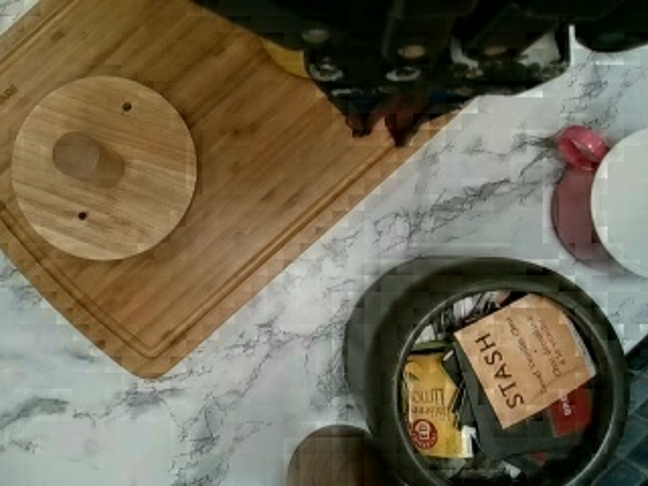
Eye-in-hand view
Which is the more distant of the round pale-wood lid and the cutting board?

the cutting board

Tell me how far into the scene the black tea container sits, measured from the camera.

38.9 centimetres

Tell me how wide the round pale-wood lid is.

14.0 centimetres

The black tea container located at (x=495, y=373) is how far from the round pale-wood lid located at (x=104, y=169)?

29.1 centimetres

